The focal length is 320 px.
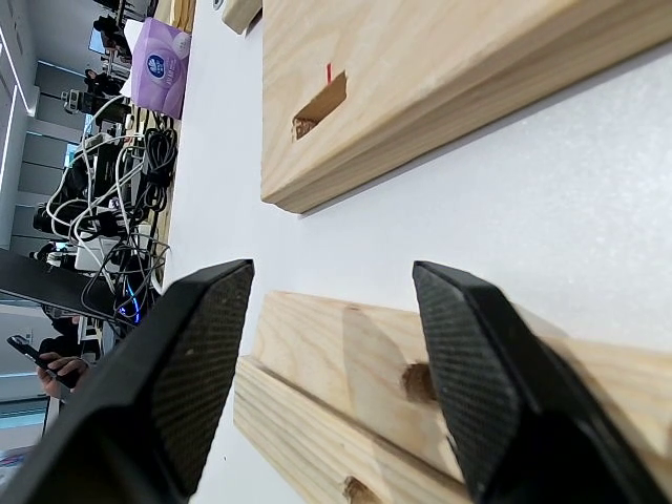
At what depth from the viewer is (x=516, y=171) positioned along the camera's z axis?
3.74 inches

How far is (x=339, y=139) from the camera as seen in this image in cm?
11.8

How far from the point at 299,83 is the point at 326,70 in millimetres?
20

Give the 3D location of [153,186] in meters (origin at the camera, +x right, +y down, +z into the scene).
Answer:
(-0.290, -0.121, 0.509)

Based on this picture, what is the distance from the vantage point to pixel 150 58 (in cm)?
44.5

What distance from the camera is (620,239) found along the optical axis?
0.075 meters

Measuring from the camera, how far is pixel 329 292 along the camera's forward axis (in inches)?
6.25

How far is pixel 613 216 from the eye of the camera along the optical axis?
0.077 metres

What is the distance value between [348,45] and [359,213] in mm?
65

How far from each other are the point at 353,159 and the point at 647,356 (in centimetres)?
10.2

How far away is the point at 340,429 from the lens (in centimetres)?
10.9

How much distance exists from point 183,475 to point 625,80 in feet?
0.438

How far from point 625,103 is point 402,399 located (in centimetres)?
9.8

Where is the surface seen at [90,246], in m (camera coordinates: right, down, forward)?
(-0.435, -0.028, 0.567)

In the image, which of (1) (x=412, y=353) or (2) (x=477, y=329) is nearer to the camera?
(2) (x=477, y=329)

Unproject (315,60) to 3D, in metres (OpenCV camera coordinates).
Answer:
(-0.009, -0.087, 0.137)

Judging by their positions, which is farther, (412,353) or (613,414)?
(412,353)

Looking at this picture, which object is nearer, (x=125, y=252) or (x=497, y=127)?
(x=497, y=127)

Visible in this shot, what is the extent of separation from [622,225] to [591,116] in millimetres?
30

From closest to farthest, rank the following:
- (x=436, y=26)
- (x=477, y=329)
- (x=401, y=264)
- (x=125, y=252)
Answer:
(x=477, y=329) < (x=436, y=26) < (x=401, y=264) < (x=125, y=252)

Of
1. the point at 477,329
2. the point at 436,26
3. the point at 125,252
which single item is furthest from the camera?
the point at 125,252

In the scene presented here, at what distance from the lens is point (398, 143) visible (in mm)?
114

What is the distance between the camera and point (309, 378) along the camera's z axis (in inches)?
5.30
